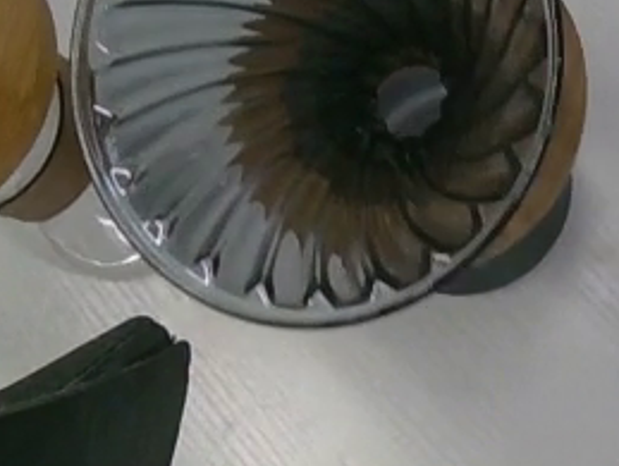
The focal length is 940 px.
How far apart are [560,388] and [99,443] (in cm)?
28.1

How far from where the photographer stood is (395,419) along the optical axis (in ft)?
1.250

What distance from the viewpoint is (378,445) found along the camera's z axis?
0.381 metres

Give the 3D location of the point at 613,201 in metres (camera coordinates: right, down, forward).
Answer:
(0.123, -0.013, 0.369)

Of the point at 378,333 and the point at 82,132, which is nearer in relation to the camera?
the point at 82,132

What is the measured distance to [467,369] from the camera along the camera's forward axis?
1.233 feet

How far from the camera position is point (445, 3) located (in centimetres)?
25.0

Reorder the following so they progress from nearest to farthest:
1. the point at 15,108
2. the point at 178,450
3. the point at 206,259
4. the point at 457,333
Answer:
1. the point at 206,259
2. the point at 15,108
3. the point at 457,333
4. the point at 178,450

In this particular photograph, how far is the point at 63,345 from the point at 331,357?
0.121 meters

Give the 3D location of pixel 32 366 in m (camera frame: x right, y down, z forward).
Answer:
(-0.120, 0.058, 0.427)

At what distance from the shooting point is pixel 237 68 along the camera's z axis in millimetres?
242

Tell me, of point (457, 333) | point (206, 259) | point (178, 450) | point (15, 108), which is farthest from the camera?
point (178, 450)

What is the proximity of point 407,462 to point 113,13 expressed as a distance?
22.9cm

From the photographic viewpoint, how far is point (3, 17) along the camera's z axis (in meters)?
0.289

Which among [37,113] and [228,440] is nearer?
[37,113]

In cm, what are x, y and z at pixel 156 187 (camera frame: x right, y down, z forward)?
(-3.4, -1.0, 22.0)

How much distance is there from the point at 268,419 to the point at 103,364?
0.281m

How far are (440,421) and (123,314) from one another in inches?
5.76

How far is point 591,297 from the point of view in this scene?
366 mm

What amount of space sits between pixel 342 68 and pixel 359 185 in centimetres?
3.6

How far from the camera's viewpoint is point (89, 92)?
210 mm

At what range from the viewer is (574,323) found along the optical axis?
36.6cm

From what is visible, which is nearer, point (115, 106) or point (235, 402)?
point (115, 106)
